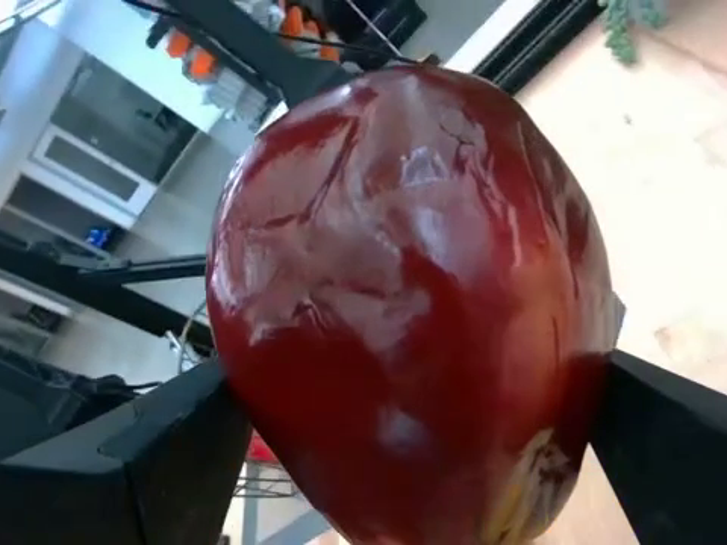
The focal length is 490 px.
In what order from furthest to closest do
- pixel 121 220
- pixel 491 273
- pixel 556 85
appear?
pixel 121 220 > pixel 556 85 > pixel 491 273

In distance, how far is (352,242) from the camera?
0.070 m

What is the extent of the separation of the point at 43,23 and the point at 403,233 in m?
5.130

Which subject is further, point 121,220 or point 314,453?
point 121,220

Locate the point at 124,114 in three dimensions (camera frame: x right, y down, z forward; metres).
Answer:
(-2.261, -1.501, 4.625)

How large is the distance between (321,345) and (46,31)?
515.1 centimetres

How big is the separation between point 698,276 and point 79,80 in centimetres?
525.2

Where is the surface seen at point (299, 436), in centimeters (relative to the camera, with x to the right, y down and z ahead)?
(-1.0, 2.6, 7.6)

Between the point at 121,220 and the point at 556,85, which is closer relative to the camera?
the point at 556,85

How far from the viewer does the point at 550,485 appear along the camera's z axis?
8.2 cm

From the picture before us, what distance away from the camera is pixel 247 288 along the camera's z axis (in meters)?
0.075

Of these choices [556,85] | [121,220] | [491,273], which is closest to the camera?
[491,273]

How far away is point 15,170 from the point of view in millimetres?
4353

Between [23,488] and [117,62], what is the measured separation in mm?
5259

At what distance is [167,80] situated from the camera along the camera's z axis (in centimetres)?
461.6

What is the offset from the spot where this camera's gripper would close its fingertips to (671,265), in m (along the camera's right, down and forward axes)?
(0.173, -0.023, 0.180)

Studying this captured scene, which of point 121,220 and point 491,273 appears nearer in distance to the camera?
point 491,273

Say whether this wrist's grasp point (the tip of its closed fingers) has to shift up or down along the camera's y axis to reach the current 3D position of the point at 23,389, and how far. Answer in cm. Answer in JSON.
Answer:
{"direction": "down", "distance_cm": 15.3}

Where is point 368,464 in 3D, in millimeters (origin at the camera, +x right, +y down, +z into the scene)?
(1, 29, 73)

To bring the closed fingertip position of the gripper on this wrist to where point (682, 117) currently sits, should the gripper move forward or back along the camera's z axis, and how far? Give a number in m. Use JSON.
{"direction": "forward", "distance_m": 0.224}

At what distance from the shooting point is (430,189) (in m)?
0.069

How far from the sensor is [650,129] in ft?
1.144

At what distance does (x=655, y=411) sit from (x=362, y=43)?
135.61 inches

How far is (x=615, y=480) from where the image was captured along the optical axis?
0.088 metres

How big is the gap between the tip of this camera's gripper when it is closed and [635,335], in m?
0.232

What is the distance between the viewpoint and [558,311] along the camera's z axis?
70mm

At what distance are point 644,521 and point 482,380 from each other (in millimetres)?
43
